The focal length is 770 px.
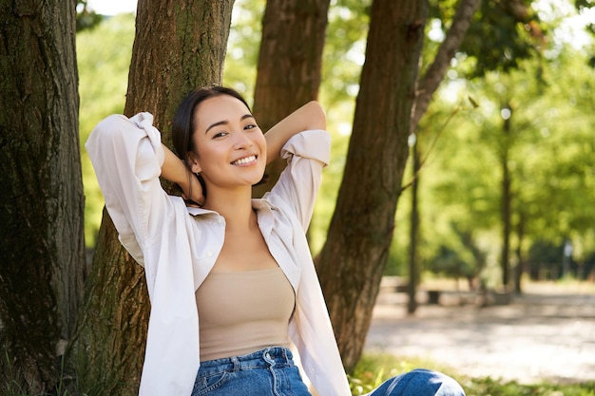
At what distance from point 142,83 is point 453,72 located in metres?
16.0

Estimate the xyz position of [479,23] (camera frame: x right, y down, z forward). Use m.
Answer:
(2.03, -1.95, 8.59)

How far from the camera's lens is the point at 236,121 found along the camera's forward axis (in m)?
2.96

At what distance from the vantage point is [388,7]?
6.23m

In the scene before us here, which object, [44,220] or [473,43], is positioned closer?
[44,220]

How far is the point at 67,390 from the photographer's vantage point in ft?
12.1

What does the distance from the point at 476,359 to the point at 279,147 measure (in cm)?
792

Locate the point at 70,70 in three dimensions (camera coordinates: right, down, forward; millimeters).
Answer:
(-1220, -686, 4141)

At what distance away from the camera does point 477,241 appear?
45.2 meters

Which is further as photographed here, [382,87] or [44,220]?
[382,87]

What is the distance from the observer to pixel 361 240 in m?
6.27

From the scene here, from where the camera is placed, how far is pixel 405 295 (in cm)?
2333

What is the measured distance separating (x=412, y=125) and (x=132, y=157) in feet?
13.7

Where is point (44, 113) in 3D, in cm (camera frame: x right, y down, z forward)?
(-130, -44, 396)

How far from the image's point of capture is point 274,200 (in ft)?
10.7

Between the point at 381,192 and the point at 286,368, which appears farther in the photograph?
the point at 381,192

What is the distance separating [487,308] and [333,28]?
28.1 feet

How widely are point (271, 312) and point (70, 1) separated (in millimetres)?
2252

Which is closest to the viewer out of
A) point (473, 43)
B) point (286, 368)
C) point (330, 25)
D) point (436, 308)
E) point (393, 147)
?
point (286, 368)

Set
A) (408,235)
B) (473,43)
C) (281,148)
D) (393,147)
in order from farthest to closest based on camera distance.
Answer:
(408,235) > (473,43) > (393,147) > (281,148)

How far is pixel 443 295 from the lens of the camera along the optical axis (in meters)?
24.6

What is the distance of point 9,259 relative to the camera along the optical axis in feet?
12.7

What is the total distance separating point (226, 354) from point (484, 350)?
9.57 metres
